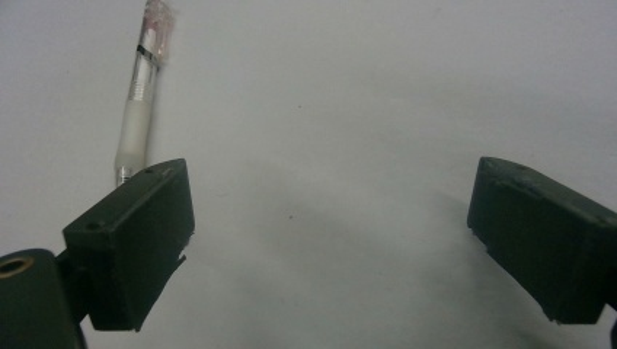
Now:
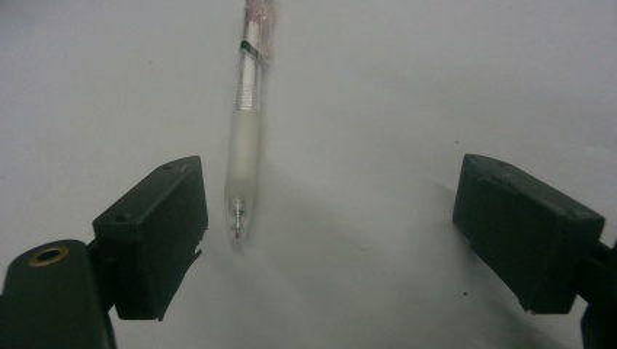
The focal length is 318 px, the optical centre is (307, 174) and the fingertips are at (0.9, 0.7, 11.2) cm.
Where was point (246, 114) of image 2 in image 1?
[138, 104]
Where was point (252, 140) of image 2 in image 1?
[141, 124]
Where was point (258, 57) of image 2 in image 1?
[152, 58]
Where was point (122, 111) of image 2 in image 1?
[42, 115]
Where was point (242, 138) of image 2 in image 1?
[132, 123]
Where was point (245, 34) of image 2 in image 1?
[141, 39]
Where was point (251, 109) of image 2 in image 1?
[142, 100]
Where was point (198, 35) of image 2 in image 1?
[108, 45]
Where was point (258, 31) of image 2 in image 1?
[154, 37]
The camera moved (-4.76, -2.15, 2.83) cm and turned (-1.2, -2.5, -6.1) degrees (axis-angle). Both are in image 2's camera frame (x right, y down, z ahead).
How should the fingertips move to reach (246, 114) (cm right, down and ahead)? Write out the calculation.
In image 1: (138, 104)
Lens distortion: small
With the camera's turn undone = (138, 104) rotated by (1.2, 2.5, 6.1) degrees = (163, 82)
Parallax in x = 163 - 246 = -83 px
Pixels from centre = 163 - 307 = -144 px
Depth = (focal length · move right - pixels from centre · move ahead) / parallax = (318 · (-4.76) - (-144) · 2.83) / (-83) = (-1513.68 - (-407.52)) / (-83) = -1106.16 / (-83) = 13.3 cm
Right of the camera = (x - centre x) · depth / focal length = (246 - 307) · 13.3 / 318 = -2.6 cm
Down from the camera = (y - centre y) · depth / focal length = (114 - 174) · 13.3 / 318 = -2.5 cm
From the fingertips = (right, down, depth) - fingertips = (-2.6, -2.5, 13.3) - (0.9, 0.7, 11.2) = (-3.5, -3.2, 2.1) cm
If I closed now, would that point be between the fingertips? no
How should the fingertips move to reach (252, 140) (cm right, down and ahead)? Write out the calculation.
In image 1: (141, 124)
Lens distortion: small
With the camera's turn undone = (141, 124) rotated by (1.2, 2.5, 6.1) degrees = (164, 102)
Parallax in x = 164 - 252 = -88 px
Pixels from centre = 164 - 307 = -143 px
Depth = (focal length · move right - pixels from centre · move ahead) / parallax = (318 · (-4.76) - (-143) · 2.83) / (-88) = (-1513.68 - (-404.69)) / (-88) = -1108.99 / (-88) = 12.6 cm
Right of the camera = (x - centre x) · depth / focal length = (252 - 307) · 12.6 / 318 = -2.2 cm
Down from the camera = (y - centre y) · depth / focal length = (140 - 174) · 12.6 / 318 = -1.3 cm
From the fingertips = (right, down, depth) - fingertips = (-2.2, -1.3, 12.6) - (0.9, 0.7, 11.2) = (-3.1, -2.0, 1.4) cm
If I closed now, would that point be between the fingertips? no
